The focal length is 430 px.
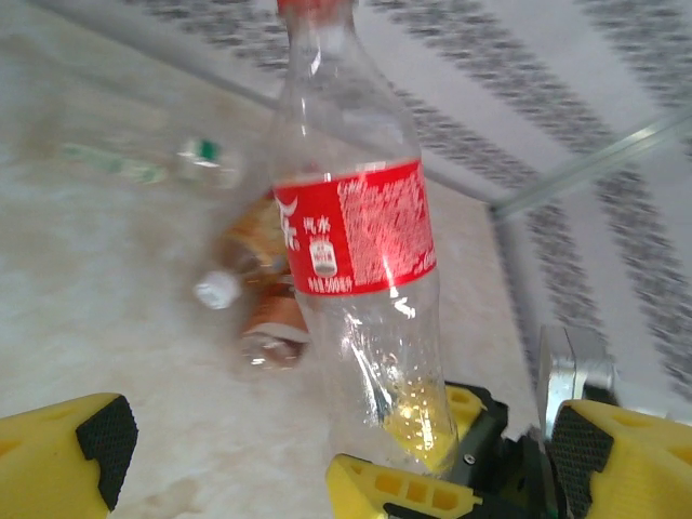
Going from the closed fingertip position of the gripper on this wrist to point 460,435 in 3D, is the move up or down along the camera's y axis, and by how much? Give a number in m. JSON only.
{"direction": "down", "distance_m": 0.059}

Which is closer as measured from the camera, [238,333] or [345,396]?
[345,396]

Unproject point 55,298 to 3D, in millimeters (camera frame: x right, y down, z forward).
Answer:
(-212, 27, 315)

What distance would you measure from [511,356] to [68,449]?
2.346 ft

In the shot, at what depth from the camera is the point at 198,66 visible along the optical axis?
1.582 ft

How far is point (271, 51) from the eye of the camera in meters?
0.479

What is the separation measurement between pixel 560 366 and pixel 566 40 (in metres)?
0.502

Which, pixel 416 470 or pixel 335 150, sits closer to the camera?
pixel 335 150

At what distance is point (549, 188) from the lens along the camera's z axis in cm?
80.3

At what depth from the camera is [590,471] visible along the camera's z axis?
3.19 inches

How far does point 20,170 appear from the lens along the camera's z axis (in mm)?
330

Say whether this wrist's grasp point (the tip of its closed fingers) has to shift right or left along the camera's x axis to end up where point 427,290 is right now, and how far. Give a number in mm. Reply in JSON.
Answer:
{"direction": "right", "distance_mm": 36}

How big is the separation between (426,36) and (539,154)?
35.4 cm

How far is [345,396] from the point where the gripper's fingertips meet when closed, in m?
0.102

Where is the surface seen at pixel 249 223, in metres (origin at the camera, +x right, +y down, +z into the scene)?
(-0.081, -0.036, 0.385)

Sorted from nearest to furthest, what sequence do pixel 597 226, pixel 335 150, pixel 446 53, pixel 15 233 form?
pixel 335 150 < pixel 15 233 < pixel 446 53 < pixel 597 226

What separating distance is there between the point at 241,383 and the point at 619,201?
69.0cm

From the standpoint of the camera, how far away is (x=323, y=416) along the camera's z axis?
0.427 metres

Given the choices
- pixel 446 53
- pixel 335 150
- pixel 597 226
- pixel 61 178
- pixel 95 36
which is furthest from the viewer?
pixel 597 226

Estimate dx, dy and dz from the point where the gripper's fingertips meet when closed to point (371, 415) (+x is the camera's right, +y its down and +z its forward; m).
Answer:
(0.014, 0.034, 0.097)

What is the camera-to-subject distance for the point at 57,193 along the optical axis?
0.342 metres

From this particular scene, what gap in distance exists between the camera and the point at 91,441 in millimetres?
80

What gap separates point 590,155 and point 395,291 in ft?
2.417

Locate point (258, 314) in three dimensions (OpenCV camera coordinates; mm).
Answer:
(-70, 44, 371)

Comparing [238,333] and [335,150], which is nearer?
[335,150]

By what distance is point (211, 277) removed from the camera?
1.179 ft

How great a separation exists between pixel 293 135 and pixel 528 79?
1.716 feet
